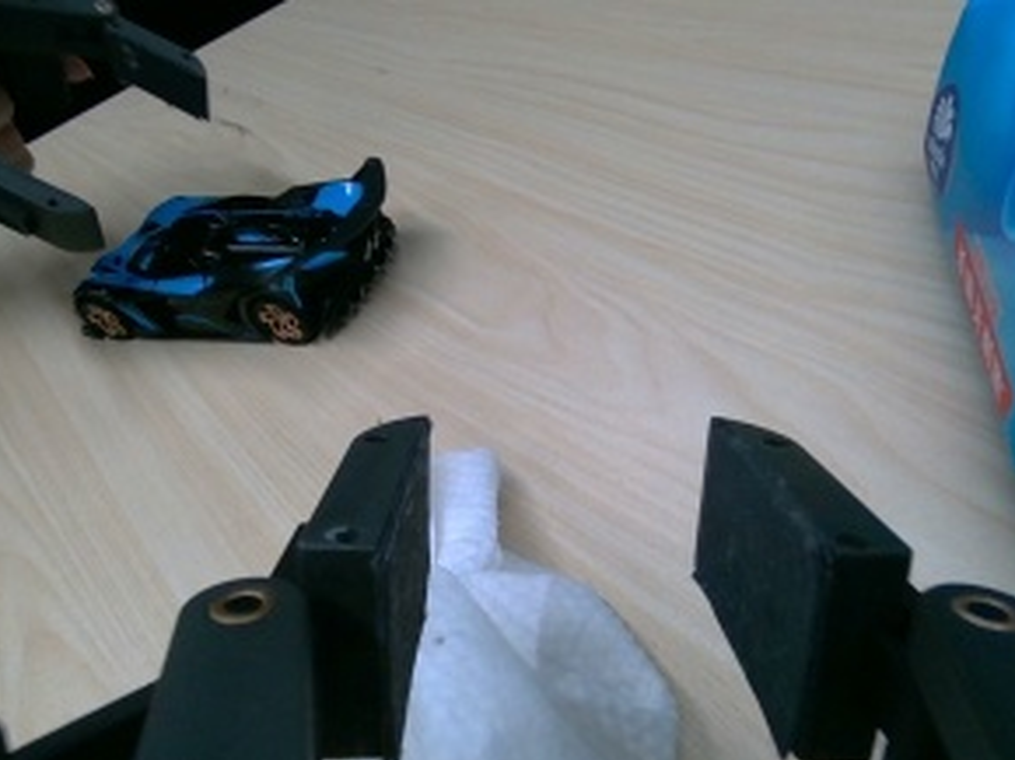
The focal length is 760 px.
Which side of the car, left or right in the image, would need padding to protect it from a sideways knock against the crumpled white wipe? right
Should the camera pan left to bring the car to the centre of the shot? yes
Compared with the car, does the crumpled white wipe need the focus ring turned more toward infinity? no
